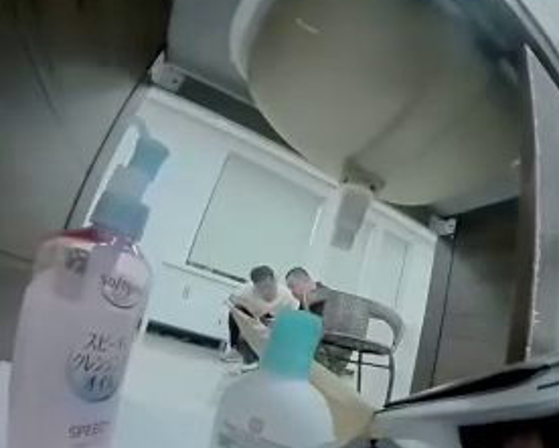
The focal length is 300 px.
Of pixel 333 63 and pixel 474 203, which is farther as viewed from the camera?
pixel 474 203

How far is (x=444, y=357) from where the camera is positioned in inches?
22.25

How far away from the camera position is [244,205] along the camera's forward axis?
430.2 cm

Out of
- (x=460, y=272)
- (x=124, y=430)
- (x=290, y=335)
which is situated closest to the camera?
(x=290, y=335)

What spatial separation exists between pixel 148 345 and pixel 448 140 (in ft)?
8.514

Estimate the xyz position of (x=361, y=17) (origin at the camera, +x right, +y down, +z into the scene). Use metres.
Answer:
(0.075, -0.227, 0.305)

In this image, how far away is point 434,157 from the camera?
0.384 metres

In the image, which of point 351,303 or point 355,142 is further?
point 351,303

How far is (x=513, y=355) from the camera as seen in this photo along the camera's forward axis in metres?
0.142

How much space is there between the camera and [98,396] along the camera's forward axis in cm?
12.3

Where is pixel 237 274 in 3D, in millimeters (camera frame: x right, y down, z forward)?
(-558, 653, 4078)

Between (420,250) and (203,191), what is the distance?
3.731 metres

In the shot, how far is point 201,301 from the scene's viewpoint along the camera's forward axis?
326.1 cm

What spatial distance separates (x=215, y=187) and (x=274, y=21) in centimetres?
393.8

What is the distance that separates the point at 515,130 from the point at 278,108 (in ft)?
1.074

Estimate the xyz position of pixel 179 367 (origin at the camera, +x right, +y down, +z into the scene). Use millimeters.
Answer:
(-655, 853, 1778)

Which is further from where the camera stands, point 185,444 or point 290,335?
point 185,444

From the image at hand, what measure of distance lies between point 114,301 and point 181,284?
130.14 inches

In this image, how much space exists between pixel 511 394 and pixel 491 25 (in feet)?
1.132

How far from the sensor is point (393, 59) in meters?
0.318

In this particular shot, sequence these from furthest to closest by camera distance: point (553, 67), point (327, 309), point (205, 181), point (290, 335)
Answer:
point (205, 181), point (327, 309), point (553, 67), point (290, 335)

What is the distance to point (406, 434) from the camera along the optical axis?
0.318ft

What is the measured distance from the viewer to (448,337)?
22.78 inches
